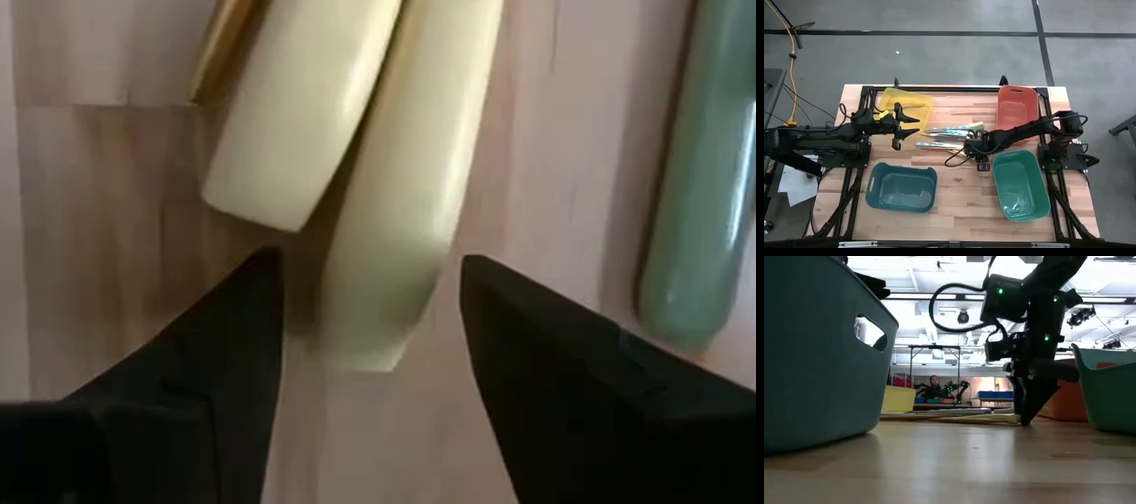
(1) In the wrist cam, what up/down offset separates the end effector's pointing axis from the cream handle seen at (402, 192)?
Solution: 1.9 centimetres up
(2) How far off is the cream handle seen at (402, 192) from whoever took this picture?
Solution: 9.5 centimetres
